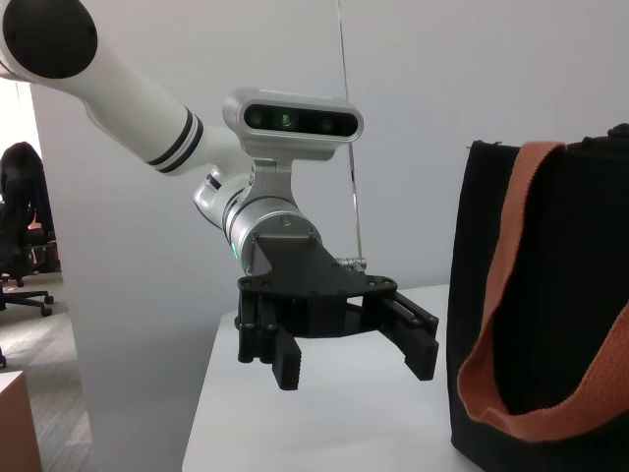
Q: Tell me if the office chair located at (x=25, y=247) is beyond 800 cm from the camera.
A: no
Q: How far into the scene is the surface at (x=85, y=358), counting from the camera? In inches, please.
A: 32.6
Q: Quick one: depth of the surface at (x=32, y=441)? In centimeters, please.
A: 130.3
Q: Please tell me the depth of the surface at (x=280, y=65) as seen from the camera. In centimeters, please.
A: 78.7
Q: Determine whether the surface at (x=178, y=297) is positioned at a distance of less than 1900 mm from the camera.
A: yes
